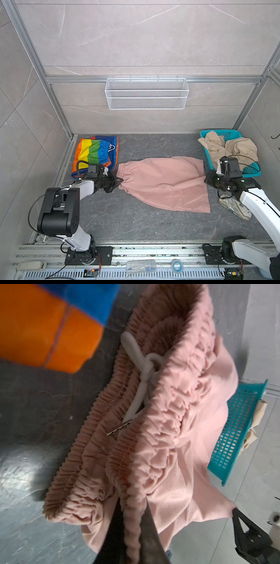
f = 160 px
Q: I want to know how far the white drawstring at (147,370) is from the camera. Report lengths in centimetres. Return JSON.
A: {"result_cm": 9.4}
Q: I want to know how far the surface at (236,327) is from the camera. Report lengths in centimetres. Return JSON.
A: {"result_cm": 37.1}
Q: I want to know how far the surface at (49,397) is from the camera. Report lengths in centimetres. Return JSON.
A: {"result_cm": 7.8}
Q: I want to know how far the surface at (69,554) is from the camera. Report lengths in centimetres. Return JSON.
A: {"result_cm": 14.2}
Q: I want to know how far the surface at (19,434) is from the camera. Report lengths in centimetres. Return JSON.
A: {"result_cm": 7.3}
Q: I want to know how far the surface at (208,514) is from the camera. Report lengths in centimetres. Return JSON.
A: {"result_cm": 34.4}
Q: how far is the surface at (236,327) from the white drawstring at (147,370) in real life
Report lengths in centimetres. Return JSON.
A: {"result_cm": 39.9}
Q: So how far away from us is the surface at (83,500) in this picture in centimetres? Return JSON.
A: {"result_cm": 9.4}
